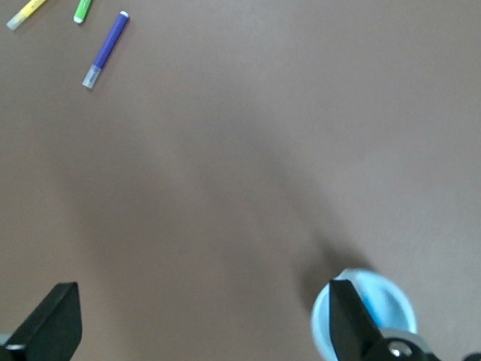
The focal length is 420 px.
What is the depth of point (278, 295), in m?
0.500
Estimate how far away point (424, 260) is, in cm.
46.2
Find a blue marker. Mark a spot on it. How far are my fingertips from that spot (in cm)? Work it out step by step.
Where the fingertips would meet: at (204, 287), depth ≈ 16.4 cm
Blue marker: at (122, 20), depth ≈ 66.0 cm
Forward = object depth - fingertip depth = 66.0 - 16.4 = 49.6 cm
Right of the fingertips ≈ -16.1 cm
Down from the fingertips ≈ -23.8 cm
Total distance = √(forward² + right² + down²) = √(49.6² + (-16.1)² + (-23.8)²) = 57.3 cm
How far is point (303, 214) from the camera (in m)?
0.514
